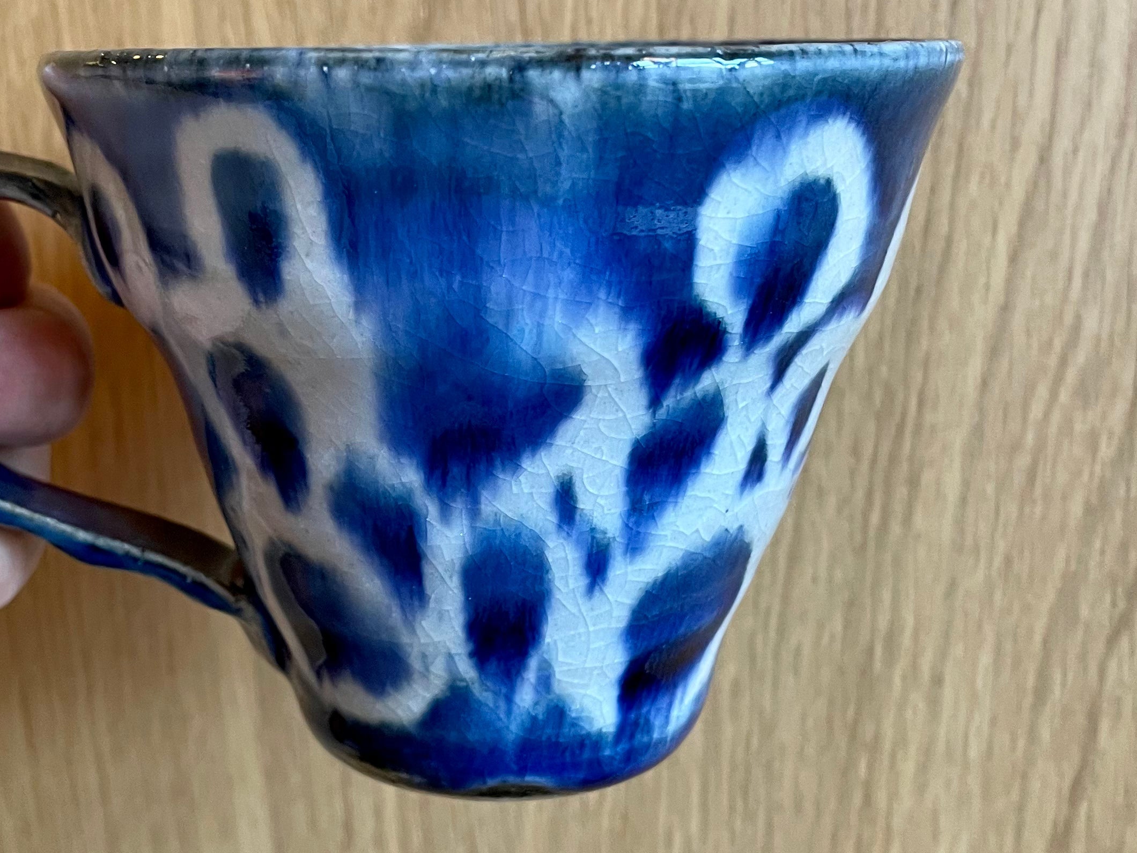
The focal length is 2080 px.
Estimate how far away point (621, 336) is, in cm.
20.9
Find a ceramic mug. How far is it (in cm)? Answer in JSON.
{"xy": [471, 363], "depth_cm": 20.9}
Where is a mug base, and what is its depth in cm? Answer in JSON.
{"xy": [477, 765], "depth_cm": 23.7}
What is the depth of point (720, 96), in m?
0.197
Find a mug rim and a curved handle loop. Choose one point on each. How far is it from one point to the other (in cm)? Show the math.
Mug rim: pixel (501, 58), depth ~ 19.4 cm
Curved handle loop: pixel (15, 488), depth ~ 25.8 cm
Gap in the image plane ~ 7.1 cm
Depth gap = 25.8 - 19.4 = 6.4 cm
Straight-line distance = sqrt(gap in the image plane**2 + depth gap**2) = sqrt(7.1**2 + 6.4**2) = 9.6 cm
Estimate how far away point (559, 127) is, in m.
0.196
